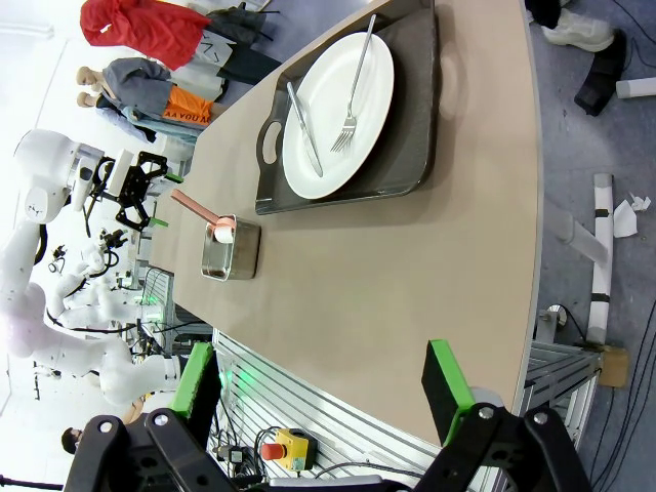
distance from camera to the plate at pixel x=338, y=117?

~51.3 centimeters

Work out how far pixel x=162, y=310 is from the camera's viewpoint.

~219.6 centimeters

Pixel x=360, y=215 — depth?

~46.8 centimeters

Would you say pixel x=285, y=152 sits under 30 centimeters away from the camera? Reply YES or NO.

NO

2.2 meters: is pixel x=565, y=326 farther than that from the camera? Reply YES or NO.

NO

